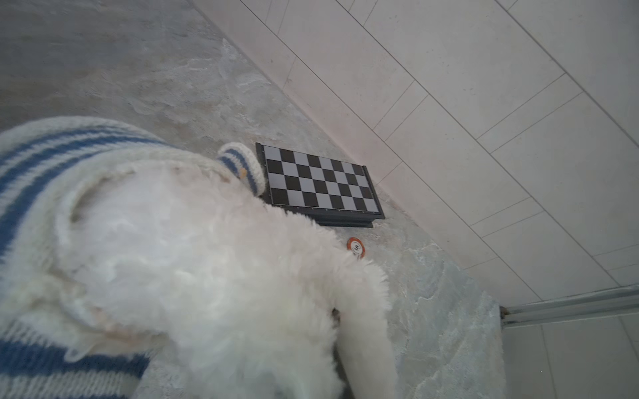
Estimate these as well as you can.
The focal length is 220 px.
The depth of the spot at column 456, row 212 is 52.5 cm.
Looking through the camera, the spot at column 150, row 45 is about 41.9 cm away.
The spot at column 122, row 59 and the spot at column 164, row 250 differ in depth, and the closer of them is the spot at column 164, row 250.
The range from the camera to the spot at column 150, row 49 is 41.3 cm.
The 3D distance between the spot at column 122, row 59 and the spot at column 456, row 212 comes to 71.6 cm.
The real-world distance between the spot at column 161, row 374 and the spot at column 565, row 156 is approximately 65.4 cm.
